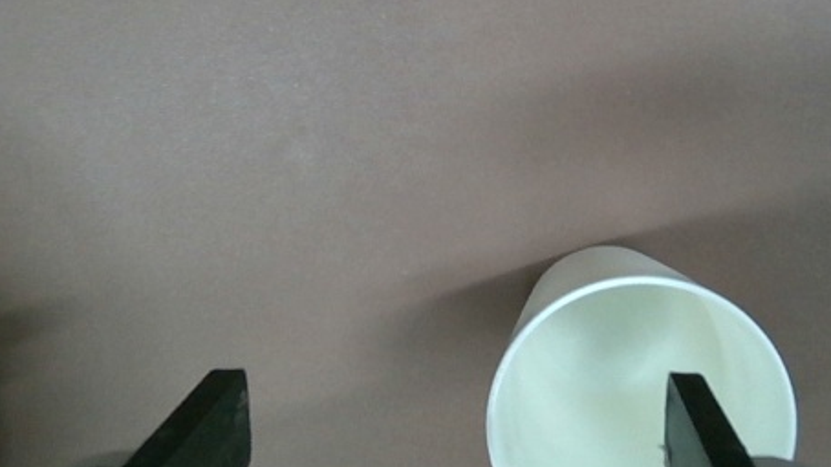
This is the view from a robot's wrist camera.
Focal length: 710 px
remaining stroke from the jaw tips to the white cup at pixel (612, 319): 0.090 m.
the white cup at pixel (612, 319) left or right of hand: Right.
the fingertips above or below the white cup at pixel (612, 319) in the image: Below.
